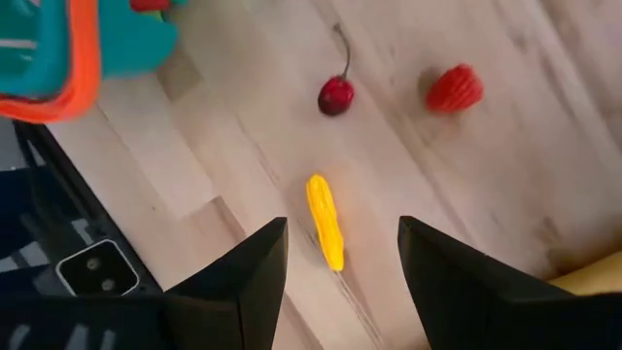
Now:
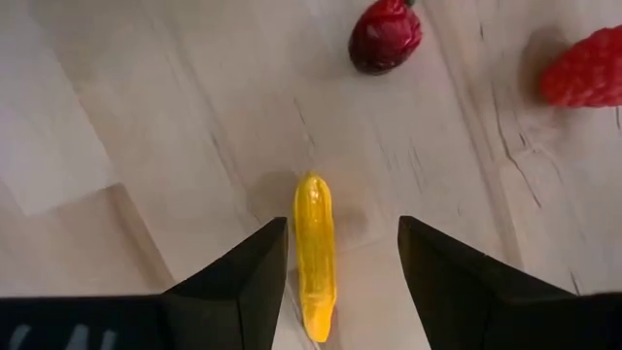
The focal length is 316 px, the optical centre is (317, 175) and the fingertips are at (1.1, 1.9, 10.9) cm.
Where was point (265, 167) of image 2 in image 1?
[291, 176]
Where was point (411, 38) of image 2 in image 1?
[350, 95]
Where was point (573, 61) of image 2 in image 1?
[443, 89]
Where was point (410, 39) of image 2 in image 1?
[349, 95]
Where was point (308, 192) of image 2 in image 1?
[313, 187]
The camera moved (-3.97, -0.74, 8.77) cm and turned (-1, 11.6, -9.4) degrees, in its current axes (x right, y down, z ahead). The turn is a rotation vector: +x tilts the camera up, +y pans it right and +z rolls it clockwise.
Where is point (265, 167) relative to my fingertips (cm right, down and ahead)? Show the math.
In image 1: (291, 176)
Lens distortion: small
Corrected for the turn = (291, 176) rotated by (1, -11.6, 9.4) degrees = (226, 161)
Disparity in x = 226 - 265 = -39 px
Pixels from centre = 226 - 317 = -91 px
Depth = (focal length * move right - pixels from centre * move ahead) / disparity = (316 * (-3.97) - (-91) * 8.77) / (-39) = (-1254.52 - (-798.07)) / (-39) = -456.45 / (-39) = 11.7 cm
Right of the camera = (x - centre x) * depth / focal length = (265 - 317) * 11.7 / 316 = -1.9 cm
Down from the camera = (y - centre y) * depth / focal length = (167 - 175) * 11.7 / 316 = -0.3 cm
From the fingertips = (right, down, depth) - fingertips = (-1.9, -0.3, 11.7) - (1.1, 1.9, 10.9) = (-3.0, -2.2, 0.8) cm
Between the fingers? maybe
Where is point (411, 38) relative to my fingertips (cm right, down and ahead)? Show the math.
In image 1: (350, 95)
Lens distortion: small
Corrected for the turn = (350, 95) rotated by (1, -11.6, 9.4) degrees = (299, 91)
Disparity in x = 299 - 411 = -112 px
Pixels from centre = 299 - 317 = -18 px
Depth = (focal length * move right - pixels from centre * move ahead) / disparity = (316 * (-3.97) - (-18) * 8.77) / (-112) = (-1254.52 - (-157.86)) / (-112) = -1096.66 / (-112) = 9.8 cm
Right of the camera = (x - centre x) * depth / focal length = (411 - 317) * 9.8 / 316 = 2.9 cm
Down from the camera = (y - centre y) * depth / focal length = (38 - 175) * 9.8 / 316 = -4.2 cm
From the fingertips = (right, down, depth) - fingertips = (2.9, -4.2, 9.8) - (1.1, 1.9, 10.9) = (1.8, -6.1, -1.1) cm
Between the fingers? no
